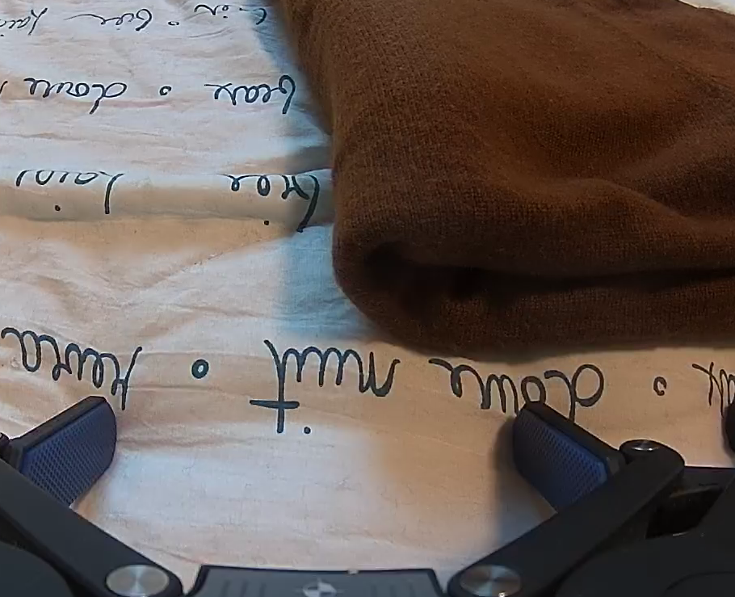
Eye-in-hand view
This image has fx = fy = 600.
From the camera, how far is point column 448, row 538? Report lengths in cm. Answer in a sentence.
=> Point column 448, row 538 appears at a camera distance of 12.7 cm.
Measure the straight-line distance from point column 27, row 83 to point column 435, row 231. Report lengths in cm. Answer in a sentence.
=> Point column 435, row 231 lies at a distance from point column 27, row 83 of about 19.1 cm.
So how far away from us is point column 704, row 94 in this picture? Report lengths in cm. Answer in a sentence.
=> Point column 704, row 94 sits 18.5 cm from the camera.
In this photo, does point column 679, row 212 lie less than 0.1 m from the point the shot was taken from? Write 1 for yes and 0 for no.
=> 0
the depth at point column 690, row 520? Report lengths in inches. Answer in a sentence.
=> From the viewpoint of this photo, point column 690, row 520 is 3.5 in away.
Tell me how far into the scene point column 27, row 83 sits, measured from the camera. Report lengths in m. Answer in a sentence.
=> Along the camera's viewing axis, point column 27, row 83 is 0.212 m out.
